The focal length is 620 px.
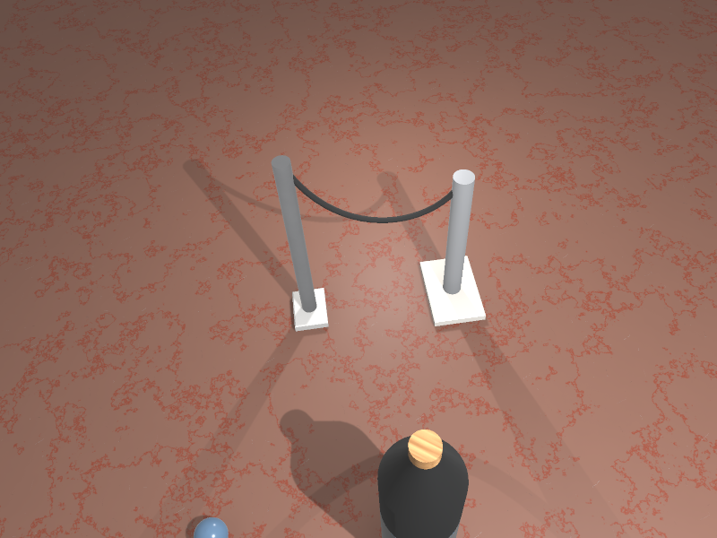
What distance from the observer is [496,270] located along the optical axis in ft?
3.434

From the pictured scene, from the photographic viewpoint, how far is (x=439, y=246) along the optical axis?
108.6cm

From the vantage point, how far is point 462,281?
40.08 inches

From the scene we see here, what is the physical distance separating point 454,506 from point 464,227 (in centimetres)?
41.4

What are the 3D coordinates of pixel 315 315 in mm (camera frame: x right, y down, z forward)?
(-68, 73, 991)

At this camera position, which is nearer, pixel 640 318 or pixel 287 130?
pixel 640 318

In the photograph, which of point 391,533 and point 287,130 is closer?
point 391,533

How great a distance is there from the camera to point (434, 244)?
108.9cm

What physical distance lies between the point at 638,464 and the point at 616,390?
10.9 centimetres

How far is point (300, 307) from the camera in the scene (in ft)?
3.289

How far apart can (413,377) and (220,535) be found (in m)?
0.342

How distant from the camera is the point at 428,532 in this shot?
596 mm

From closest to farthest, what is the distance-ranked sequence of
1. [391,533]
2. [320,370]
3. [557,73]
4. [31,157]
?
1. [391,533]
2. [320,370]
3. [31,157]
4. [557,73]

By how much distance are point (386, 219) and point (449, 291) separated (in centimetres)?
20.3

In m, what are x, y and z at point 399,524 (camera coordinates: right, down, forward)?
(0.039, 0.247, 0.602)

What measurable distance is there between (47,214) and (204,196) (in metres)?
0.300

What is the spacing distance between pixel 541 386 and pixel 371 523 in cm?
31.4

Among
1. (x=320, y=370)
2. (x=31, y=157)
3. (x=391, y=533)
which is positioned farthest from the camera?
(x=31, y=157)

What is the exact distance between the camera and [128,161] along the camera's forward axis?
1.266 m

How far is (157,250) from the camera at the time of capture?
111.3cm

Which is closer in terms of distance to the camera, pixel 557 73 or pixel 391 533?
pixel 391 533

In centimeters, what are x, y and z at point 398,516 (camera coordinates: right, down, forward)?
(3.7, 23.1, 58.3)

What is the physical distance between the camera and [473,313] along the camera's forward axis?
97.8cm
